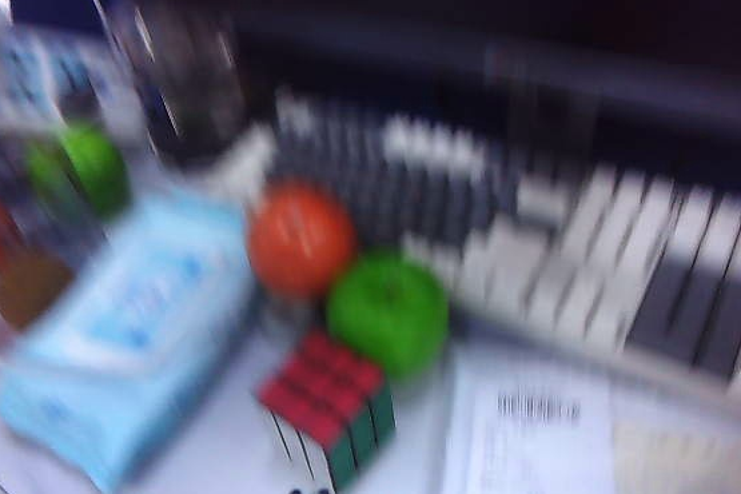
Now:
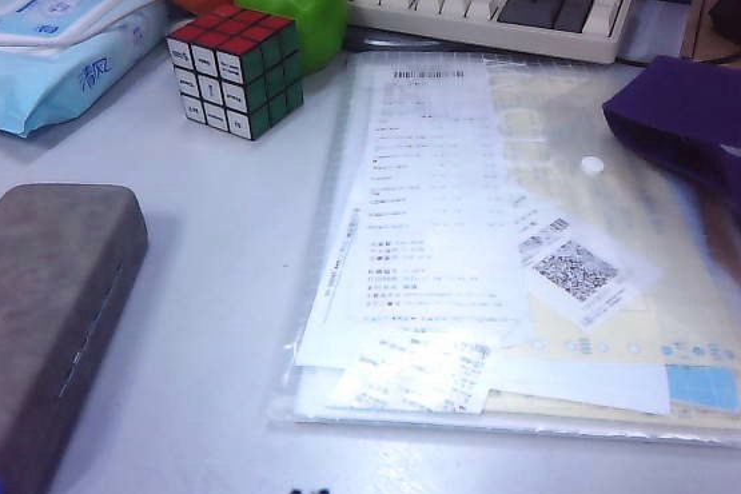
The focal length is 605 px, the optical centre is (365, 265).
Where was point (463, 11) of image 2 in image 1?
[583, 330]
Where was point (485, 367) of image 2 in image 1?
out of view
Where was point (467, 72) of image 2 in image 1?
[585, 410]
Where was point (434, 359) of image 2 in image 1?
out of view
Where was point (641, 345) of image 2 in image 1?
out of view
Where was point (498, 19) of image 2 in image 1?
[625, 345]
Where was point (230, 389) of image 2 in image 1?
out of view
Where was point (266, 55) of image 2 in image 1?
[354, 432]
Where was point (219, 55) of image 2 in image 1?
[307, 444]
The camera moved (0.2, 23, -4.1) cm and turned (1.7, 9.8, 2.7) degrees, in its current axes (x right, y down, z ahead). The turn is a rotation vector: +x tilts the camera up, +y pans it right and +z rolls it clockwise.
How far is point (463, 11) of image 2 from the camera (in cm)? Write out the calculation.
Same point in image 1: (583, 330)
Lens distortion: small
With the camera's turn undone = (583, 330) rotated by (-1.7, -9.8, -2.7) degrees = (475, 337)
Parallax in y = 337 - 11 = 326 px
Pixels from centre = 337 - 265 = 72 px
Depth = (focal length * move down - pixels from centre * move ahead) / parallax = (605 * 23 - 72 * (-4.1)) / 326 = (13915 - (-295.2)) / 326 = 14210.2 / 326 = 43.6 cm
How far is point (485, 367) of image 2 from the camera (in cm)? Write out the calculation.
Same point in image 1: out of view, so can't triangulate
Estimated depth ~ 24.5 cm
